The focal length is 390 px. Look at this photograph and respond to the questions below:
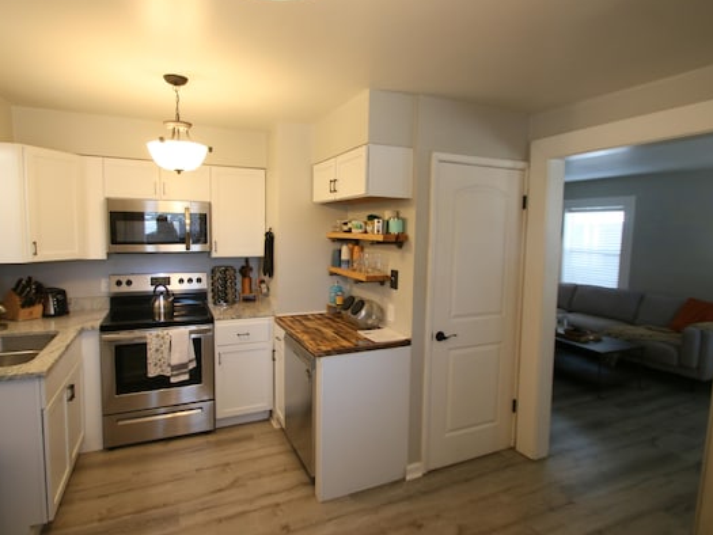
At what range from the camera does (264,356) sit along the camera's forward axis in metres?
3.21

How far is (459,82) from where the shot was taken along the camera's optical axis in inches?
88.6

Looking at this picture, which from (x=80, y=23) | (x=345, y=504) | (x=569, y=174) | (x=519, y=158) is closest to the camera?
(x=80, y=23)

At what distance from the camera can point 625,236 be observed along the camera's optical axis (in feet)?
18.8

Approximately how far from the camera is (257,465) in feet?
8.92

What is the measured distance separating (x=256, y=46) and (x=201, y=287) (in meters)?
2.35

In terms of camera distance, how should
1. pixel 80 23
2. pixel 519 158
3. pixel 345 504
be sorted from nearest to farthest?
pixel 80 23, pixel 345 504, pixel 519 158

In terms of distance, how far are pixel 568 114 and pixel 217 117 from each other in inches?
101

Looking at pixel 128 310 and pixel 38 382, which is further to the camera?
pixel 128 310

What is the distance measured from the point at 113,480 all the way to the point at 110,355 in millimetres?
810

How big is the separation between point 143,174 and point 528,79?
9.54 feet

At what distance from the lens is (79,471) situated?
257 centimetres

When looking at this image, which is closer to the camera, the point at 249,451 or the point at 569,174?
the point at 249,451

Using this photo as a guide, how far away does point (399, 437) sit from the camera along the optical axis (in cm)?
257

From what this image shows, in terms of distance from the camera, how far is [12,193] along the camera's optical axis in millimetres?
2538

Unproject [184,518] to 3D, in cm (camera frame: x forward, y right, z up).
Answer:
(221, -99, -143)

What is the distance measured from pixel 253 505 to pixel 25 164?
8.80ft

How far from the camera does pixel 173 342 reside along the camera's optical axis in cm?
287

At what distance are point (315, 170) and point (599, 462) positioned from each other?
3.07 meters

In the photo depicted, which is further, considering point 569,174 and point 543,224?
point 569,174

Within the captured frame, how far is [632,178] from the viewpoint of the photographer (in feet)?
18.6

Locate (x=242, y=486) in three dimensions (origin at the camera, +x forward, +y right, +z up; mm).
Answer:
(2491, -732, -1402)

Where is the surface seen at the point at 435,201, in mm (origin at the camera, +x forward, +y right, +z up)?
(2551, 514, 433)
